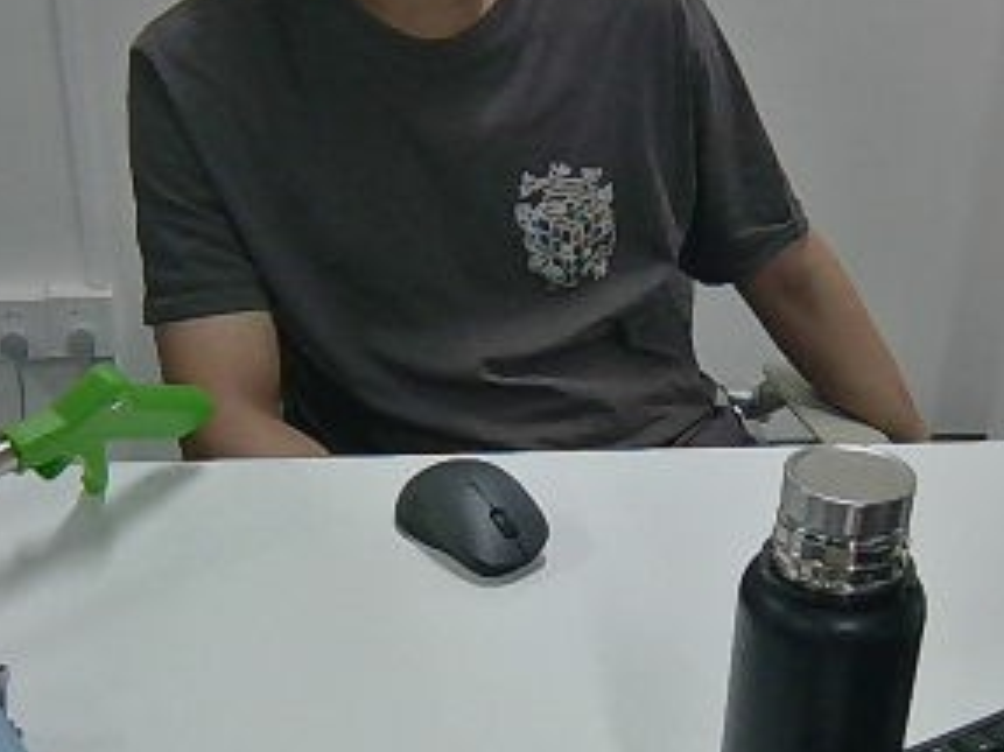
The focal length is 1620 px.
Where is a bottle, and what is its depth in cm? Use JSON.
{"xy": [827, 645], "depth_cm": 57.8}
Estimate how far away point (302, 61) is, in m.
1.173
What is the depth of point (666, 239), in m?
1.308
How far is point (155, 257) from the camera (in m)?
1.208
